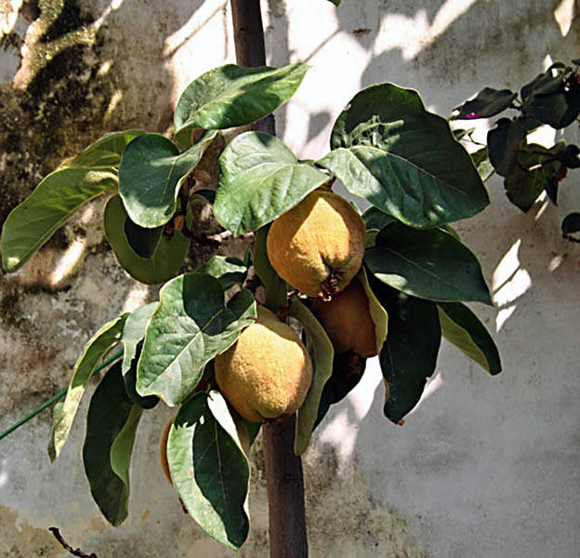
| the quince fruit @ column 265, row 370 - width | 7.6 cm |
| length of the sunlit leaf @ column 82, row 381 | 12.8 cm |
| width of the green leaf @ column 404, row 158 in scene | 8.7 cm |
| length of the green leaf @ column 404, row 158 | 13.2 cm |
